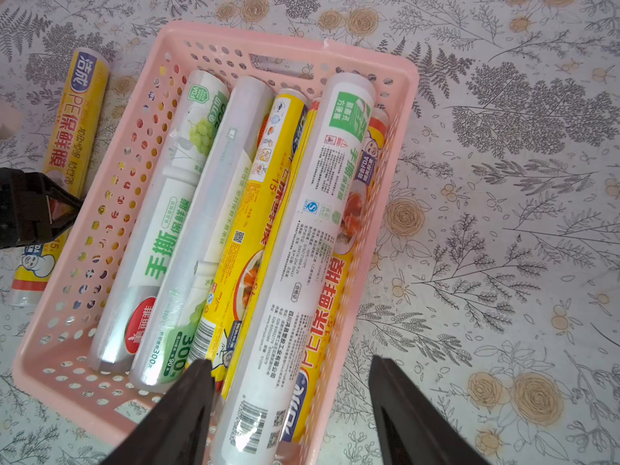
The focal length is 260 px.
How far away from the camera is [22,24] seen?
1.256ft

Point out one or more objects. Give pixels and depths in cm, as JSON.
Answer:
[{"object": "pink basket", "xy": [360, 267], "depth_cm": 20.4}, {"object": "white roll", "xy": [308, 241], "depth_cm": 21.1}]

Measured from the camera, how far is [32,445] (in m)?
0.265

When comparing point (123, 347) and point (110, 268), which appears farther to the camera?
point (110, 268)

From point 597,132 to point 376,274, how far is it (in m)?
0.260

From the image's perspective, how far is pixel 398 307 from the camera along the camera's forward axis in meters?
0.269

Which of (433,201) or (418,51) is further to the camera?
(418,51)

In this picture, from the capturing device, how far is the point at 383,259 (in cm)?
27.9

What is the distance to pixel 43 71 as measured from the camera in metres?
0.361

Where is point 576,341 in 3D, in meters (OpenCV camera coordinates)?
(0.235, 0.090, 0.254)

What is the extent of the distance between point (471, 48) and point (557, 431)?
365 millimetres

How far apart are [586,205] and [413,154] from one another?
0.165 meters

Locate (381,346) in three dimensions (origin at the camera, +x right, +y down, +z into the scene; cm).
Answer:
(6.8, 10.3, 26.3)

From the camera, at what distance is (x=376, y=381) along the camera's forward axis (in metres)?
0.091

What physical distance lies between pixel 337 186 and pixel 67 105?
1.156 ft

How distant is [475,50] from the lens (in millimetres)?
315

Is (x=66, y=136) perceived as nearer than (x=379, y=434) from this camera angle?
No

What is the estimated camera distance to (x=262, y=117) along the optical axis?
28.2cm
